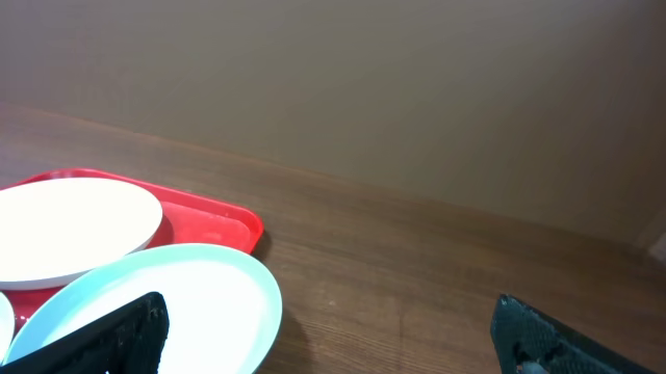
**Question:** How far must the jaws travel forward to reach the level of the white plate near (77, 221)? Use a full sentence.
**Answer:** Along where the gripper points, the separation between its tips and the white plate near (77, 221) is 243 mm.

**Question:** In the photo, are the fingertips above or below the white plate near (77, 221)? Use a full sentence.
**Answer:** In the photo, the fingertips are below the white plate near (77, 221).

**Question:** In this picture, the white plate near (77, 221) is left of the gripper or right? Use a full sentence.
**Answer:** From the hand's current position, the white plate near (77, 221) is to the left.

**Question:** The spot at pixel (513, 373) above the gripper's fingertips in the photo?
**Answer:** No.

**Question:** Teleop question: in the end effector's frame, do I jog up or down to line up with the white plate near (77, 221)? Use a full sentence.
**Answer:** In the gripper's frame, the vertical direction toward the white plate near (77, 221) is down.

